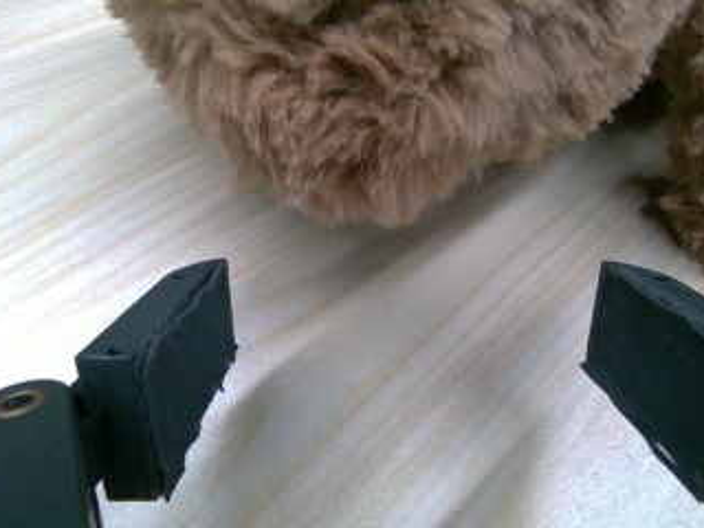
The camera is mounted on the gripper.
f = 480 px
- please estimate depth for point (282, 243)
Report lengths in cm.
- Estimated at 13.8 cm.
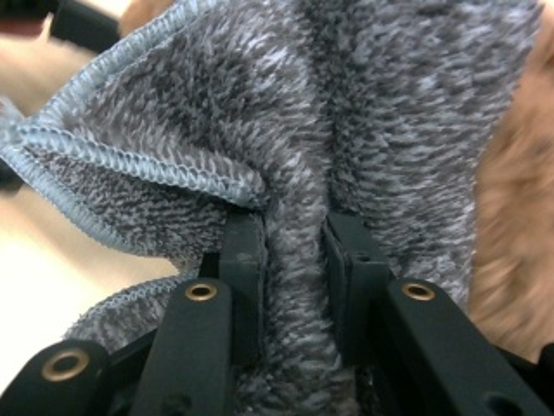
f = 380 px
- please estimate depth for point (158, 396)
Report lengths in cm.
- Estimated at 4.7 cm.
